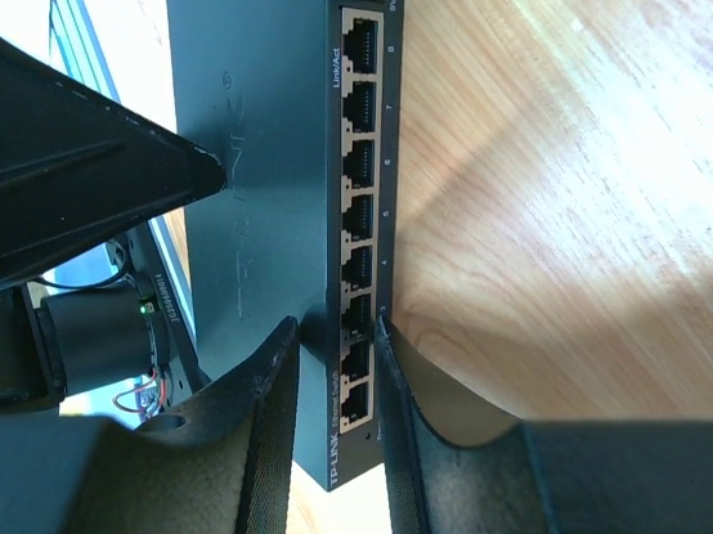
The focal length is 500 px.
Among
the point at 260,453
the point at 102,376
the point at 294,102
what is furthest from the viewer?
the point at 102,376

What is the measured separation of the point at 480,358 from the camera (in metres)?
0.131

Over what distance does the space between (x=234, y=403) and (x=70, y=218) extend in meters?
0.091

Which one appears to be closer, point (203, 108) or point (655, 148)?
point (655, 148)

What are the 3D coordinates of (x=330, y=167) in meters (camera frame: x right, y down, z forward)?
(-0.007, -0.025, 0.126)

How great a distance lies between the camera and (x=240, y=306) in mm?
177

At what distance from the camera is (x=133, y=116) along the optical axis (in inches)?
5.63

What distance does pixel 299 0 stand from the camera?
12.0cm

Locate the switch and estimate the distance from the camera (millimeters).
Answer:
[258,108], 143 millimeters

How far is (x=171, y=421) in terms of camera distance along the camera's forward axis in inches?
2.79

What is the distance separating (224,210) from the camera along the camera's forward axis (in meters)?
0.172

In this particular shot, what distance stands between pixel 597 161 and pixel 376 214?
0.188 ft

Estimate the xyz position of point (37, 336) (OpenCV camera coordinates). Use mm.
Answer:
(-178, 39, 271)

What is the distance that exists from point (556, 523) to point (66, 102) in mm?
147

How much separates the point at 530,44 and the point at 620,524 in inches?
3.85

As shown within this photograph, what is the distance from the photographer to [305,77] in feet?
0.406

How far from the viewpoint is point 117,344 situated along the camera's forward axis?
0.293m

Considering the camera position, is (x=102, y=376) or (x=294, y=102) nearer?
(x=294, y=102)
